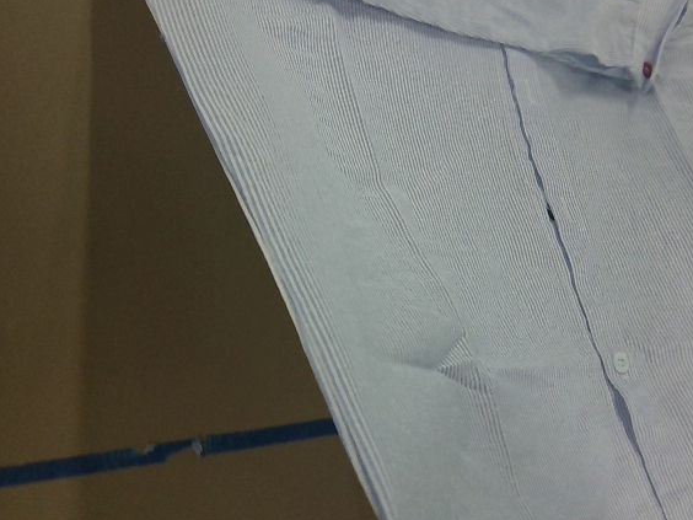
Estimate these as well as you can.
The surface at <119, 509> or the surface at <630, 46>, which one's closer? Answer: surface at <119, 509>
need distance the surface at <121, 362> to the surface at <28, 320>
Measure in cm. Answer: 5.1
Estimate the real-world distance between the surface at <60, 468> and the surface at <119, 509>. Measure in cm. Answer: 3.7
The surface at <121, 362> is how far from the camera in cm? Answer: 31.1
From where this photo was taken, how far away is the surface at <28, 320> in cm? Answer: 29.9
